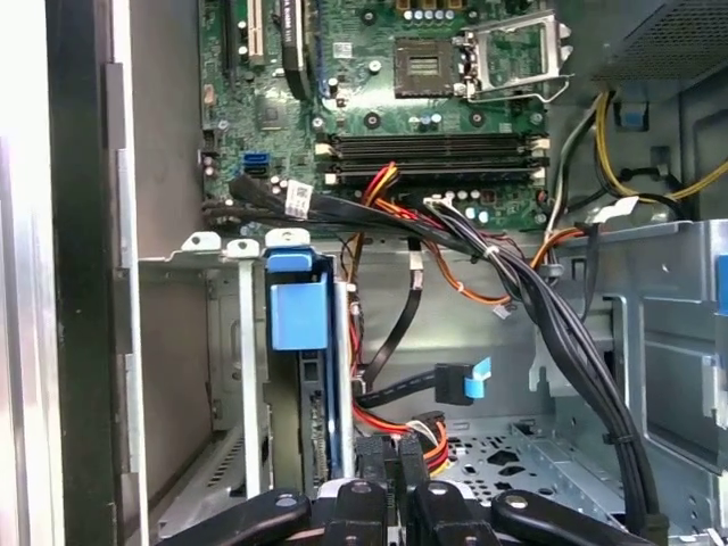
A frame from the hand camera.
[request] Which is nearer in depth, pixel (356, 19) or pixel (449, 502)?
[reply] pixel (449, 502)
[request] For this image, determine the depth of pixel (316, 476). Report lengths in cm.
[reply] 18.4 centimeters
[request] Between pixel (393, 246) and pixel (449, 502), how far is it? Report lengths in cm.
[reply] 24.1 centimeters
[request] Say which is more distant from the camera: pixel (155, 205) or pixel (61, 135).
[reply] pixel (155, 205)
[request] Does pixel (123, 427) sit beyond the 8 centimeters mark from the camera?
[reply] yes
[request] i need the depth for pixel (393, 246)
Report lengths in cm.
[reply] 33.1 centimeters
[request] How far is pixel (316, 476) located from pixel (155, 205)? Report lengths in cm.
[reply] 16.0 centimeters
